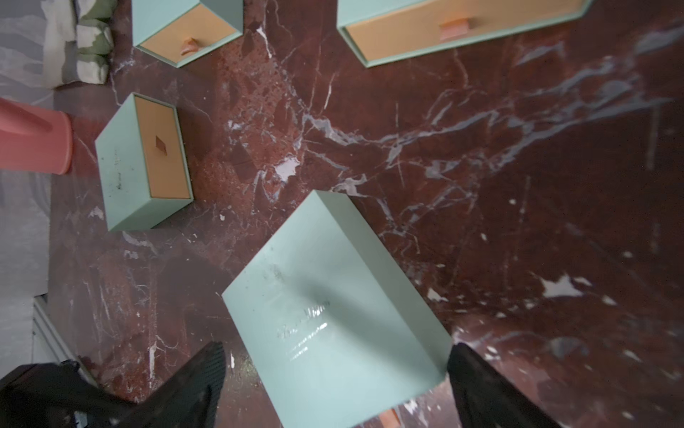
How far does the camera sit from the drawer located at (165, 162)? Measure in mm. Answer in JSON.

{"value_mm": 211}

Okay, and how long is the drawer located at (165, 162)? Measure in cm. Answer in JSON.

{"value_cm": 8.6}

